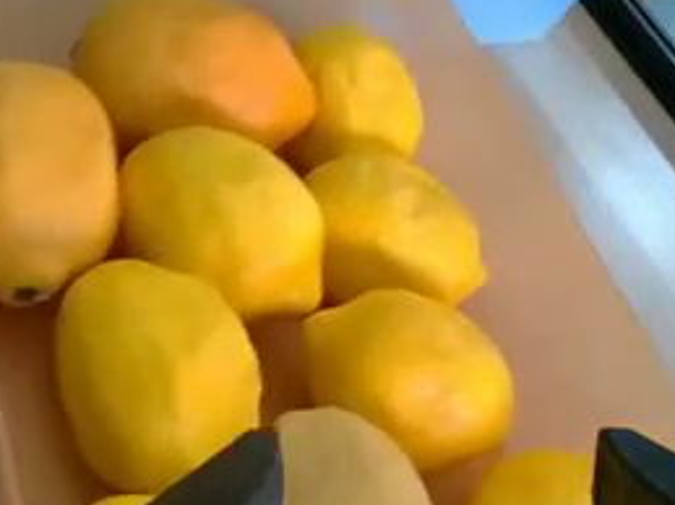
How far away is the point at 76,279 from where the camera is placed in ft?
0.776

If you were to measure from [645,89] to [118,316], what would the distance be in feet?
1.239

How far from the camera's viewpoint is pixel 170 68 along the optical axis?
27.1 centimetres

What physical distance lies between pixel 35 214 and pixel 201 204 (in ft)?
0.147

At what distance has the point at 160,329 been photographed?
21.3 centimetres

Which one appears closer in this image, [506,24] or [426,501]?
[426,501]

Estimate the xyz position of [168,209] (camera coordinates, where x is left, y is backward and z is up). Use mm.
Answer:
(48, -243, 12)

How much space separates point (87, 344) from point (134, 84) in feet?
0.306

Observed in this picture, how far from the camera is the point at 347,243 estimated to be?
0.885 feet

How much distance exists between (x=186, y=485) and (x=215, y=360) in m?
0.127

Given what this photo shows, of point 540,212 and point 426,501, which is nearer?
point 426,501

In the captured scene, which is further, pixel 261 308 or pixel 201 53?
pixel 201 53

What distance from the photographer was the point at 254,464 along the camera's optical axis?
0.307 feet

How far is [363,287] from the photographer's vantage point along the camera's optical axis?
27.0 centimetres

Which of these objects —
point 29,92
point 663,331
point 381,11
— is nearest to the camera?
point 29,92

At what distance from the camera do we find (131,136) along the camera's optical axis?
0.272 metres

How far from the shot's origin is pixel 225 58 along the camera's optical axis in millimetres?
277

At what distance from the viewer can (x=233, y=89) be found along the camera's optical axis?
10.85 inches

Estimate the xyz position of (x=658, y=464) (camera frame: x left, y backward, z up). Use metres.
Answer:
(-0.035, -0.090, -0.023)

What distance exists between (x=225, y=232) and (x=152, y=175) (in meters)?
0.028

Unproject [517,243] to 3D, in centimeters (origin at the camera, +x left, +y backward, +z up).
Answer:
(-6.3, -29.7, 0.3)

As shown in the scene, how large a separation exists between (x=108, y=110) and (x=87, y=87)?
0.44 inches

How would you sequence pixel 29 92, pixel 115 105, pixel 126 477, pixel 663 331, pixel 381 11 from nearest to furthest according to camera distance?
pixel 126 477
pixel 29 92
pixel 115 105
pixel 381 11
pixel 663 331
